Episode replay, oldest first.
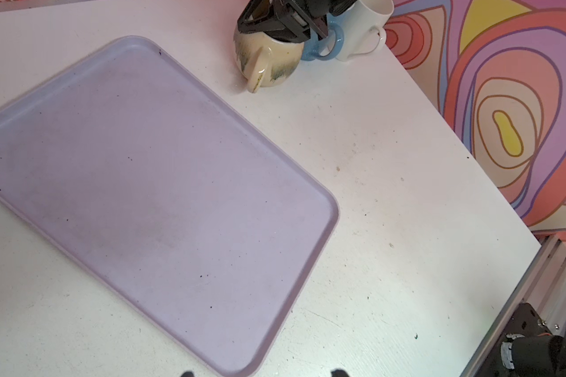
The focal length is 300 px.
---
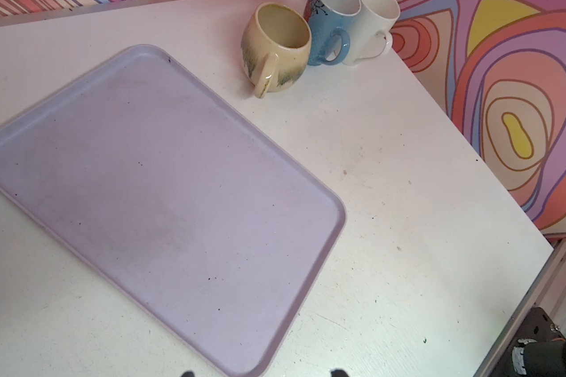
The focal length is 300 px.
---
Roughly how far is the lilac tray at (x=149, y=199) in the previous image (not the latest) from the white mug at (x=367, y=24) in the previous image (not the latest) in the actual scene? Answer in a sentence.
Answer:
The segment joining the lilac tray at (x=149, y=199) in the previous image (not the latest) and the white mug at (x=367, y=24) in the previous image (not the latest) has a length of 43.3cm.
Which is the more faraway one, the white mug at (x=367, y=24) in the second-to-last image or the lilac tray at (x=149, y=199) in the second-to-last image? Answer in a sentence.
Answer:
Of the white mug at (x=367, y=24) in the second-to-last image and the lilac tray at (x=149, y=199) in the second-to-last image, the one farther from the camera is the white mug.
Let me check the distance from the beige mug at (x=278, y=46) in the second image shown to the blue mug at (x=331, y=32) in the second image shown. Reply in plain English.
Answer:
Straight-line distance, the beige mug at (x=278, y=46) in the second image shown to the blue mug at (x=331, y=32) in the second image shown: 12.5cm.
